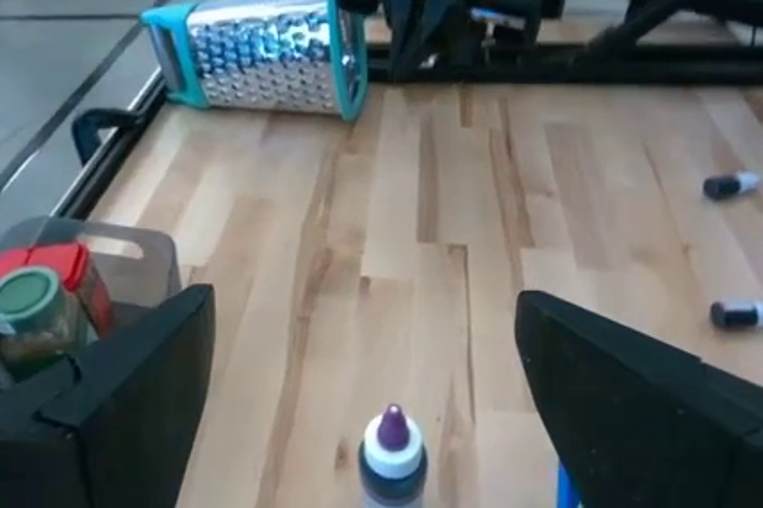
Along the line the hand is pointing, how far ahead of the fingertips does the purple-capped bottle at (391,451) lie? Answer: 117 millimeters.
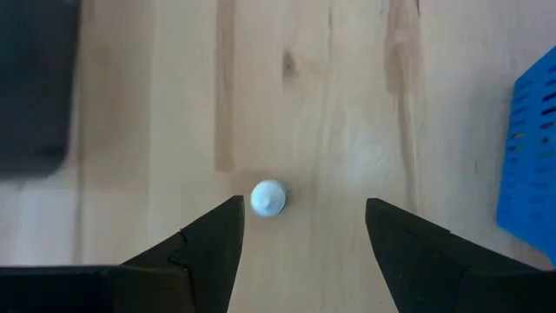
Along the line the hand is pointing, how far ahead of the fingertips does the blue basket at (526,216) lie? Answer: 19 millimeters.
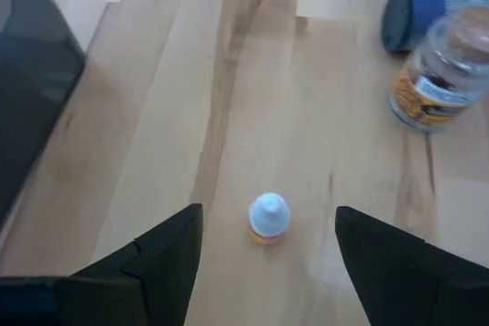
Along the line the hand is pointing, how far ahead of the fingertips does the small bottle at (469,51) lie? Answer: 39 millimeters.
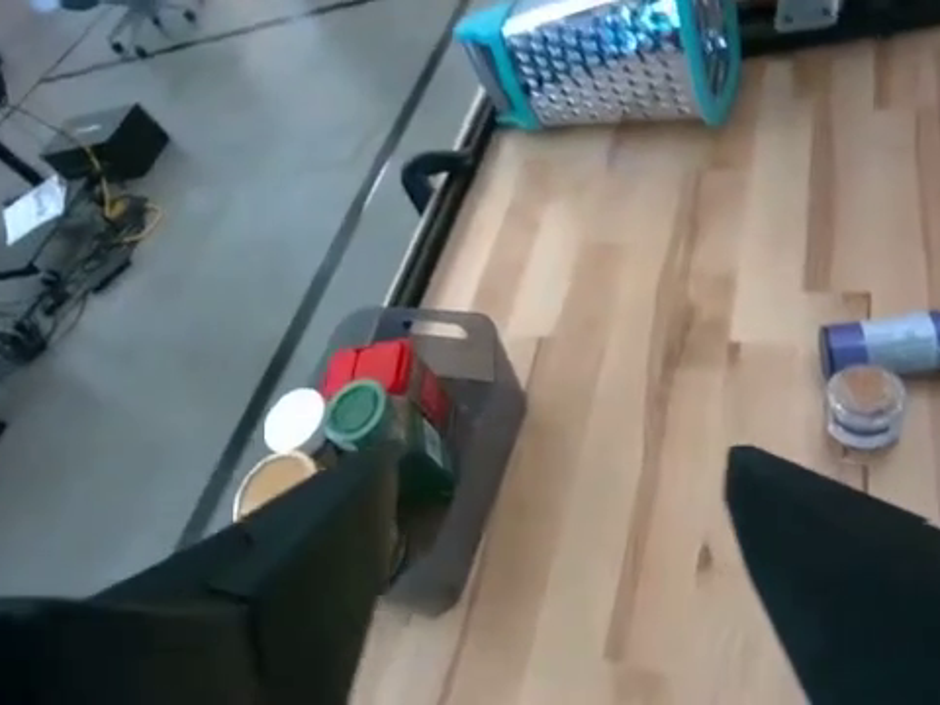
Along the line the hand is pointing, how far ahead of the fingertips does the green-lidded jar at (371,418) lie? Answer: 250 millimeters.
